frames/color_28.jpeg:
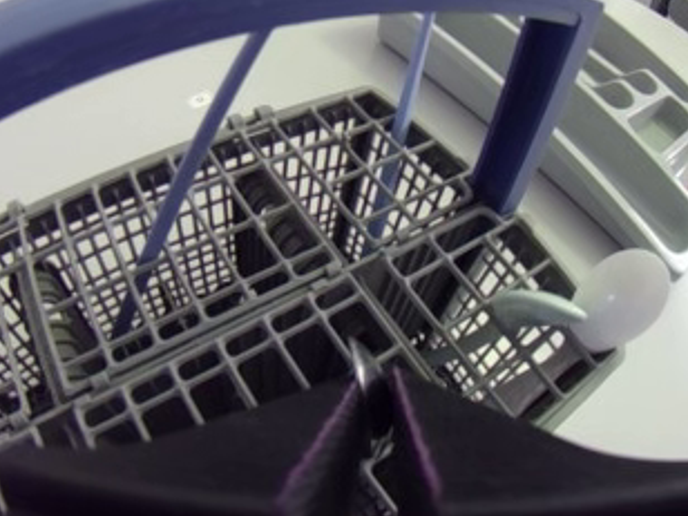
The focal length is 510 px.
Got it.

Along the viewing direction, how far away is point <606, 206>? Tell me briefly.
Around 317 mm.

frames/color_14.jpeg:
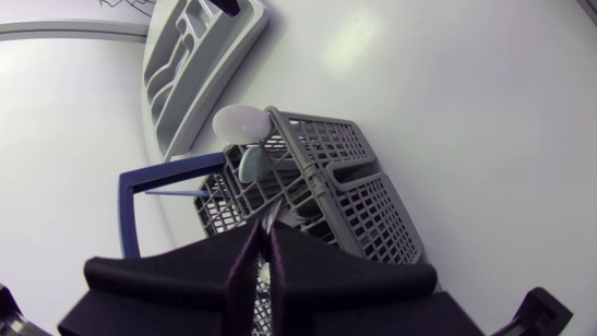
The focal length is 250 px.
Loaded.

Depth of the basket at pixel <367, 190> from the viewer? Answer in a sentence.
The depth is 185 mm.

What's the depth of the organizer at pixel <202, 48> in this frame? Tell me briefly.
Close to 353 mm.

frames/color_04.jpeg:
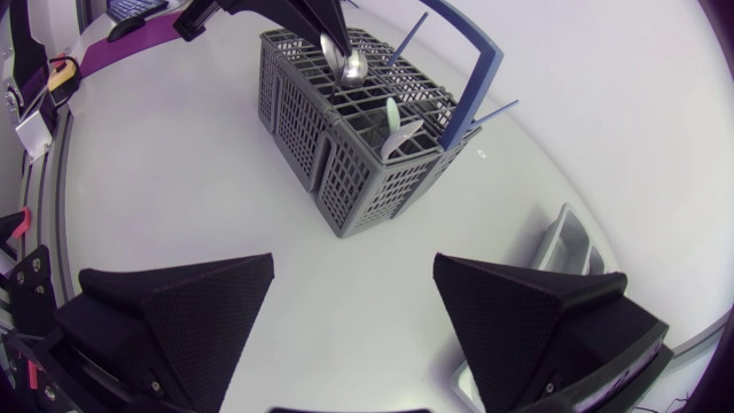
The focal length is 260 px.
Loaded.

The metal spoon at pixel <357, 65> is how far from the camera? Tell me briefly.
196 mm from the camera.

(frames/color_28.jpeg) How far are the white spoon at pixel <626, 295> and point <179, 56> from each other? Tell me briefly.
Roughly 398 mm.

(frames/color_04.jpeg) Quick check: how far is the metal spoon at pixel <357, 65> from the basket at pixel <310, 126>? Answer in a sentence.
I get 66 mm.

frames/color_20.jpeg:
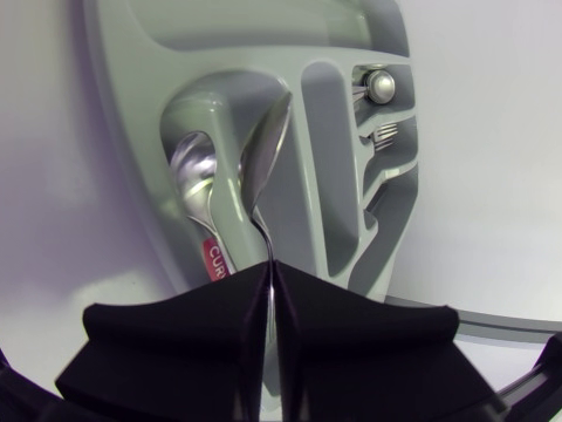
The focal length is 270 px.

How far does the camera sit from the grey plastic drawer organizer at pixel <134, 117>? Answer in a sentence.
The camera is 59 mm from the grey plastic drawer organizer at pixel <134, 117>.

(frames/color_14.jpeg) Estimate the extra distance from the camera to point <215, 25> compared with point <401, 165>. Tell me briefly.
104 mm farther.

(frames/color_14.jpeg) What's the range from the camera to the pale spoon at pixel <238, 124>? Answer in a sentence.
The depth is 141 mm.

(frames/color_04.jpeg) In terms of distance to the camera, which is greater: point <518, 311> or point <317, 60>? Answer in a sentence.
Point <317, 60> lies farther out.

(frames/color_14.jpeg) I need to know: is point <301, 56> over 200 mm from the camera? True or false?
True

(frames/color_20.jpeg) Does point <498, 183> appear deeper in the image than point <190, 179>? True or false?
True

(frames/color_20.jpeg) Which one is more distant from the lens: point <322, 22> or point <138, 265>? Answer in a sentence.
It would be point <322, 22>.

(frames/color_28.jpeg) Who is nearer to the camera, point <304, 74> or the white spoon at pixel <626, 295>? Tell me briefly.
Closer: the white spoon at pixel <626, 295>

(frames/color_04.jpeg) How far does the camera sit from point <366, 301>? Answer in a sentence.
The depth is 231 mm.

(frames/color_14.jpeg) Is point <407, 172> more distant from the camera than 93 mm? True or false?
True

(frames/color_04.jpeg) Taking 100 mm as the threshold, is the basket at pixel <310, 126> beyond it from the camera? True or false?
True

